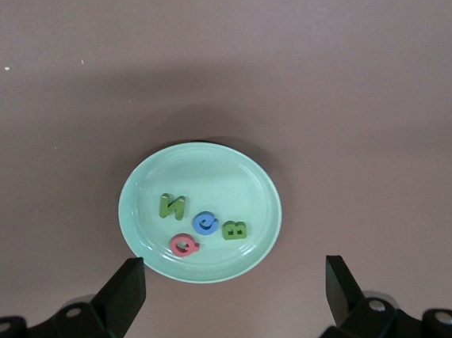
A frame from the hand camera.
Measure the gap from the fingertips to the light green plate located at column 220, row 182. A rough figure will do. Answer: about 22 centimetres
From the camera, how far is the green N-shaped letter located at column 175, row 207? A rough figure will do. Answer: about 39 centimetres
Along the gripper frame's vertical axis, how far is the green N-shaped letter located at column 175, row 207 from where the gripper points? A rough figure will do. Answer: down: 4 centimetres
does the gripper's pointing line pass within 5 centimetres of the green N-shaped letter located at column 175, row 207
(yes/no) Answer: no
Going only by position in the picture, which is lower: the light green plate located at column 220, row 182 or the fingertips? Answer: the fingertips
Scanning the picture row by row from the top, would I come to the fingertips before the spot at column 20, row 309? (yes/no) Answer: yes
